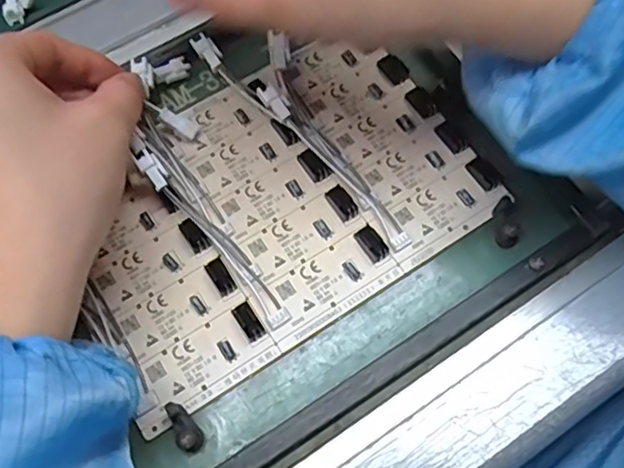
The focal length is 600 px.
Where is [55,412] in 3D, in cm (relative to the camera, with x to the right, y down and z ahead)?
(-6.8, 4.7, 15.8)

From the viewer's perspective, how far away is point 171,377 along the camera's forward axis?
0.833 ft

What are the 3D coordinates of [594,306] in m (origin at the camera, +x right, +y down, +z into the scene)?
(0.120, 0.031, 0.254)

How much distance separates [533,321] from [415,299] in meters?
0.050

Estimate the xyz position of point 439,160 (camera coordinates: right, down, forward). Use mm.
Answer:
(62, -35, 290)

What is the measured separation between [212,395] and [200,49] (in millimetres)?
166

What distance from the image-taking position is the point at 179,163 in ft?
0.933

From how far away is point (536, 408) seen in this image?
0.238 m

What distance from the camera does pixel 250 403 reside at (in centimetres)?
25.0

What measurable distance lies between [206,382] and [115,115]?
115 mm

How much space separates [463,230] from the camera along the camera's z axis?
279 millimetres

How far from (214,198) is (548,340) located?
6.34 inches

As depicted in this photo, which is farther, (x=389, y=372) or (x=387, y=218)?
(x=387, y=218)

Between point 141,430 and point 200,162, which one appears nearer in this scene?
point 141,430

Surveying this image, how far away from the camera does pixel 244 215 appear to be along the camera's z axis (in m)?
0.281

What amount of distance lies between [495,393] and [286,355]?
8.7 cm

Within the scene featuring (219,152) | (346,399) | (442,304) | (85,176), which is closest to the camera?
(85,176)

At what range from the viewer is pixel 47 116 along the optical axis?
0.676 ft

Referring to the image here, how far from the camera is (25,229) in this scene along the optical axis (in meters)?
0.186

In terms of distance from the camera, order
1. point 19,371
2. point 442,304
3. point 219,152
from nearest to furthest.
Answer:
1. point 19,371
2. point 442,304
3. point 219,152

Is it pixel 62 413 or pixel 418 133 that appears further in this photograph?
pixel 418 133

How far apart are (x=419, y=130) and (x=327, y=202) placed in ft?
0.198

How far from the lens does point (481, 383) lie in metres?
0.244
